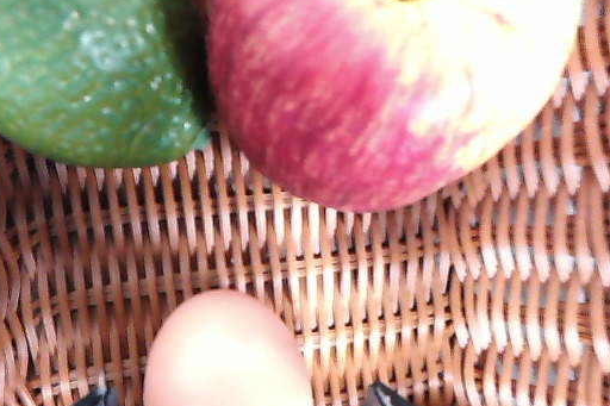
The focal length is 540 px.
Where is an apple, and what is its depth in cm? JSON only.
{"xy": [385, 86], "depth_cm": 8.8}
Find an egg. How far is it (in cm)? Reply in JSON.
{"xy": [228, 400], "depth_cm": 12.7}
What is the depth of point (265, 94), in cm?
9.7
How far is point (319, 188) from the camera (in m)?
0.11
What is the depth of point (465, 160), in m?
0.10
